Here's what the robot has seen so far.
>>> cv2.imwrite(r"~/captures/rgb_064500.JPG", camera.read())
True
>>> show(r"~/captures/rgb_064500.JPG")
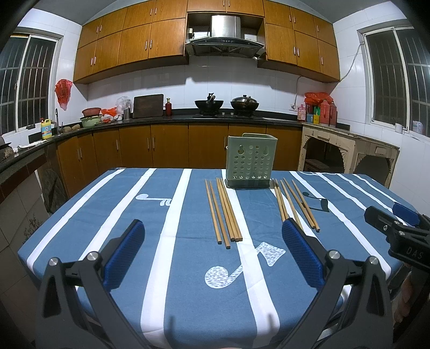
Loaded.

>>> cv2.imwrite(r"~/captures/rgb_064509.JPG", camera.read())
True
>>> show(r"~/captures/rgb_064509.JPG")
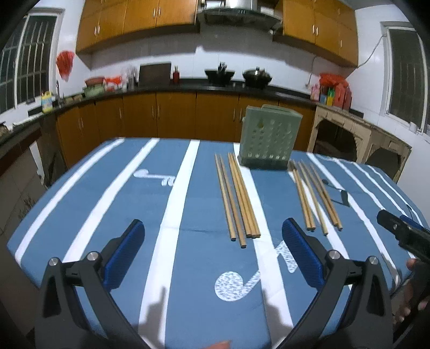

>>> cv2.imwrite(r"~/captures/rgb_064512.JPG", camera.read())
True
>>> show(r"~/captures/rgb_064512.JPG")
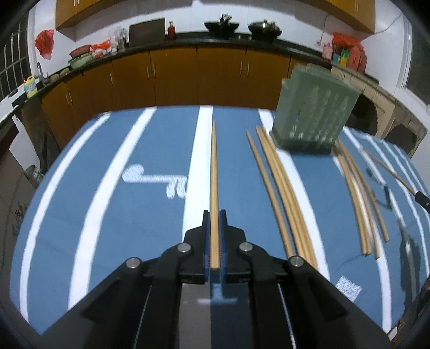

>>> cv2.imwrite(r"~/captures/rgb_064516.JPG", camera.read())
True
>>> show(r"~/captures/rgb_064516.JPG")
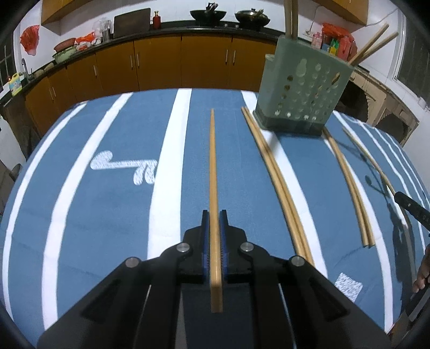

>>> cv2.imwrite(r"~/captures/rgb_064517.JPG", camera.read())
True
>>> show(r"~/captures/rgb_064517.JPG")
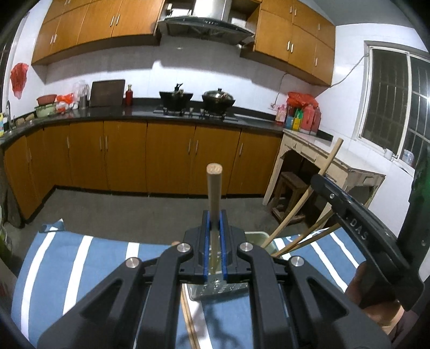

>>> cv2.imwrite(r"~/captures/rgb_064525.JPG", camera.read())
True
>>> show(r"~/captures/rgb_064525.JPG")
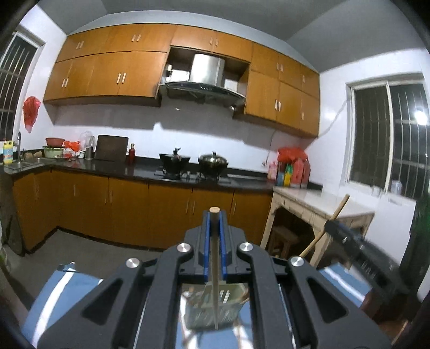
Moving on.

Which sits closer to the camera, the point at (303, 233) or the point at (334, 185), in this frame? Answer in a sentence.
Of the point at (303, 233) and the point at (334, 185), nearest the camera position is the point at (303, 233).
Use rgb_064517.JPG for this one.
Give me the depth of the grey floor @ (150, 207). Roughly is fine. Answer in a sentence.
The scene depth at the grey floor @ (150, 207) is 1.4 m.
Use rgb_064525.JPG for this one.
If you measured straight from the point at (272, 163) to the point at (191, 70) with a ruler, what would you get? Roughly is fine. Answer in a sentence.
The distance from the point at (272, 163) to the point at (191, 70) is 1.5 m.
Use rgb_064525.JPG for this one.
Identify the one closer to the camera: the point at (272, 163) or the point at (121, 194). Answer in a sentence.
Of the point at (272, 163) and the point at (121, 194), the camera is closer to the point at (121, 194).
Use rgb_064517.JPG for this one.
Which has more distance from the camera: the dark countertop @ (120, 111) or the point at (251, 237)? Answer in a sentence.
Measured from the camera, the farther of the point at (251, 237) and the dark countertop @ (120, 111) is the dark countertop @ (120, 111).
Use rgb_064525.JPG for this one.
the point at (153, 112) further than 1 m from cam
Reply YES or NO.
YES.
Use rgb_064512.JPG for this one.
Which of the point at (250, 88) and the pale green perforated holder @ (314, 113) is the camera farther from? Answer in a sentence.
Of the point at (250, 88) and the pale green perforated holder @ (314, 113), the more distant from the viewpoint is the point at (250, 88).
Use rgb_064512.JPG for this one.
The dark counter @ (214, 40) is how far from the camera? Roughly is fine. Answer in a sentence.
The camera's distance to the dark counter @ (214, 40) comes out to 0.9 m.
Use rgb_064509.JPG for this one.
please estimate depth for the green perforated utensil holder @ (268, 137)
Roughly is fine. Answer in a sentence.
The z-distance from the camera to the green perforated utensil holder @ (268, 137) is 0.4 m.
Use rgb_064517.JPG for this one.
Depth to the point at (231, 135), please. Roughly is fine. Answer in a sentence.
The estimated depth of the point at (231, 135) from the camera is 1.3 m.
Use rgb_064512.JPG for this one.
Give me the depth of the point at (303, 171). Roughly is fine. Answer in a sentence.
From the lens, the point at (303, 171) is about 0.2 m away.
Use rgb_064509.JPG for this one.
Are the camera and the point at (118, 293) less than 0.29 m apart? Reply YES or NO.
YES.
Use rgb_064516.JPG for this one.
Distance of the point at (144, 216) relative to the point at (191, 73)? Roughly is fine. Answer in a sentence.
The vector from the point at (191, 73) to the point at (144, 216) has a length of 1.3 m.
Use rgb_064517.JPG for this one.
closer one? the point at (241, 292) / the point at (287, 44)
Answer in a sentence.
Of the point at (241, 292) and the point at (287, 44), the shallower in depth is the point at (241, 292).
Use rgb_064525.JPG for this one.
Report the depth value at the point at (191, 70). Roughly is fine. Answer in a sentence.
The image puts the point at (191, 70) at a depth of 1.5 m.
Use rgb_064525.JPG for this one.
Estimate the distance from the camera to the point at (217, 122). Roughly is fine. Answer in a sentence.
The depth of the point at (217, 122) is 1.9 m.
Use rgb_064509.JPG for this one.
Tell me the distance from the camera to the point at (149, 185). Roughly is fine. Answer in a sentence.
The estimated depth of the point at (149, 185) from the camera is 0.3 m.
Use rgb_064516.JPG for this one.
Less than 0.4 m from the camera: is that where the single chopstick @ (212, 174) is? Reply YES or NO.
YES.
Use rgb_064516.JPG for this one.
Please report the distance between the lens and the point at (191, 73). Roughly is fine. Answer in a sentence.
The camera sees the point at (191, 73) at a depth of 1.1 m.
